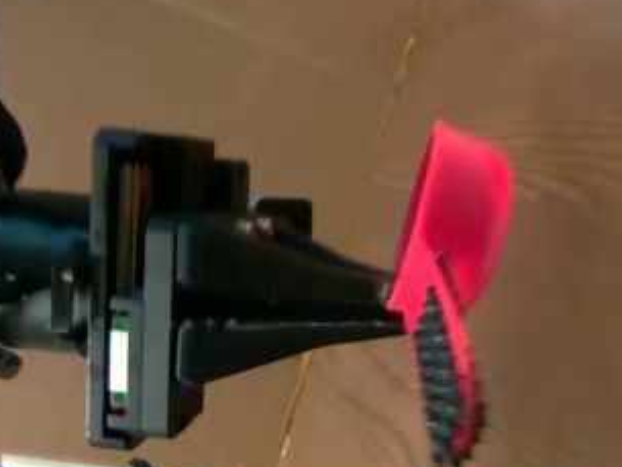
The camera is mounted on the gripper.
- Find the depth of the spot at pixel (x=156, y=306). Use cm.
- Estimated at 20.7cm.
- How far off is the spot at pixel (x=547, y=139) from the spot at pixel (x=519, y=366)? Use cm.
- I'd say 18.2cm.
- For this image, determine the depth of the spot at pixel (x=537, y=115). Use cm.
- It's about 53.3cm away.
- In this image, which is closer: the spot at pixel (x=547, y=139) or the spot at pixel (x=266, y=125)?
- I'd say the spot at pixel (x=547, y=139).
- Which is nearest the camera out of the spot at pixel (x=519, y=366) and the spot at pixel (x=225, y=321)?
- The spot at pixel (x=225, y=321) is in front.
